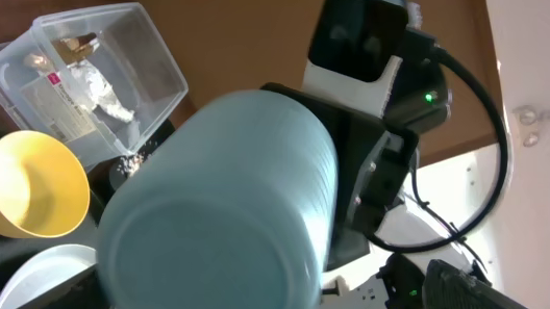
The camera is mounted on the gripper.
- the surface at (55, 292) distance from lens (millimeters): 73
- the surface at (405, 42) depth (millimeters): 171
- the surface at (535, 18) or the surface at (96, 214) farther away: surface at (535, 18)
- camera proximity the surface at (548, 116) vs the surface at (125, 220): surface at (125, 220)
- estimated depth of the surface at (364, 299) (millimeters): 495
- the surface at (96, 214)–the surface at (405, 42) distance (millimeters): 456
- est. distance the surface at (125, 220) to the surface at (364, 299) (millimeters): 495
